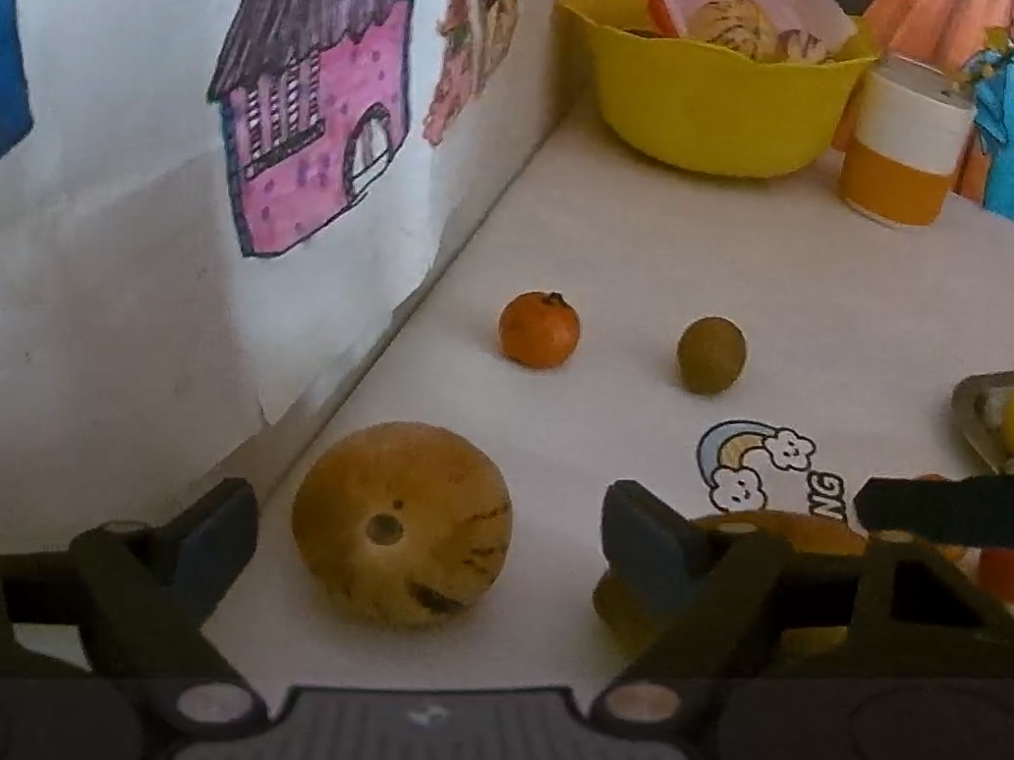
[request] right or left: where does the tangerine have to go to get to the yellow bowl @ (718, 96)?
[reply] right
[request] Given the yellow bowl @ (718, 96), is the metal tray @ (988, 420) left or right of it in the image?
[reply] right
[request] depth relative to the camera, the yellow bowl @ (718, 96) vs the metal tray @ (988, 420): farther or closer?
[reply] farther
[request] Which way along the image's horizontal axis does the metal tray @ (988, 420) need to go to meet the small green-brown fruit @ (710, 356)? Reply with left or right.
[reply] left
[request] In the image, does the yellow bowl @ (718, 96) appear up or down from the small green-brown fruit @ (710, 356)?
[reply] up
[request] Is the tangerine too wide for the jaws at an opening of 1.3 cm? (Y/N)
[reply] Y
